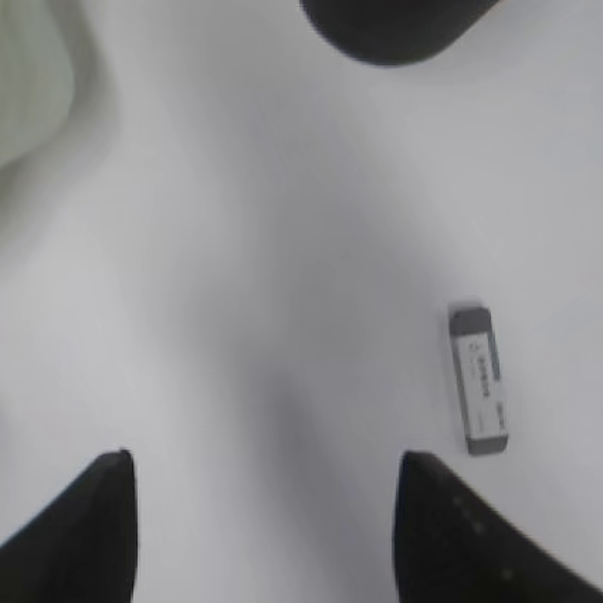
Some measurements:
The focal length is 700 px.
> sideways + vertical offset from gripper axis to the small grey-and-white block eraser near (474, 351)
You'd move 8.9 centimeters to the right and 4.4 centimeters down.
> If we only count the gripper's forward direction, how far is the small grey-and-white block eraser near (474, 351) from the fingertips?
Close to 16.4 centimeters.
